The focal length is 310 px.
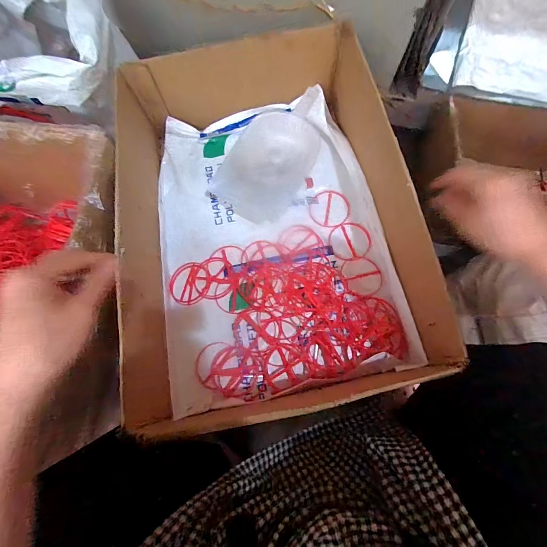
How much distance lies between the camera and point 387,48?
64.1 cm

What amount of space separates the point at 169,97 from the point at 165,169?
12.8cm

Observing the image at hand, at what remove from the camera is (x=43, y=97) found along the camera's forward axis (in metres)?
0.457

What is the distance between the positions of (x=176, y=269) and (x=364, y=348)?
1.255ft

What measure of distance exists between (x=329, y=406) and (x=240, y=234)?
372 millimetres

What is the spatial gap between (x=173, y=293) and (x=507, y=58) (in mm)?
799

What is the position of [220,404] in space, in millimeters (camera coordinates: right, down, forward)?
(-91, 225, 534)

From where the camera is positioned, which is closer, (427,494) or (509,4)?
(427,494)

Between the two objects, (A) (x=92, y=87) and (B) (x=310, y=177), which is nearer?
(A) (x=92, y=87)

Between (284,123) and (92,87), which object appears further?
(284,123)

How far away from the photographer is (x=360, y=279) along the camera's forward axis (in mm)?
597

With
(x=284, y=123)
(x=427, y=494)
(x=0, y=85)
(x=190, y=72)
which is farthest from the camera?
(x=284, y=123)

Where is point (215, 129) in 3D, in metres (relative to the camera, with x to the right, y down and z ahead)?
(-0.121, -0.297, 0.645)

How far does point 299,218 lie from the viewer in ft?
2.118

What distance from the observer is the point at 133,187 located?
1.631 feet

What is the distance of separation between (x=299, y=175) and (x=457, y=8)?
1.335 feet

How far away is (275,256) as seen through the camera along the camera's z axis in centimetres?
62.6

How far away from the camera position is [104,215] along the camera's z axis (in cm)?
44.0

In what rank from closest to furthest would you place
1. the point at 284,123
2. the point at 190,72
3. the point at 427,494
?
the point at 427,494
the point at 190,72
the point at 284,123

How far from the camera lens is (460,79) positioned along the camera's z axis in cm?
63.3

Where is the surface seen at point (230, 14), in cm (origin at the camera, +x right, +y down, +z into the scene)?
(-8.5, -51.7, 62.2)

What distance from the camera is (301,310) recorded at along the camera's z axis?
586 mm

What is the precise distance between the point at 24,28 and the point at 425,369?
0.841m
